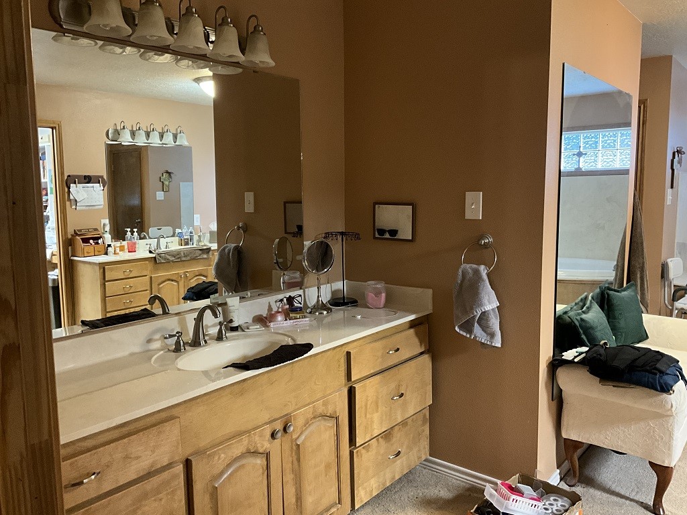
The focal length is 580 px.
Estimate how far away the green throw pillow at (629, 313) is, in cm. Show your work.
Edges: (616, 288), (633, 345)
Actual size ~ 34.2 cm
Apparent size = sqrt((633 - 616)**2 + (345 - 288)**2) = 59 px
Depth = focal length * actual size / apparent size = 580 * 34.2 / 59 = 336.2 cm
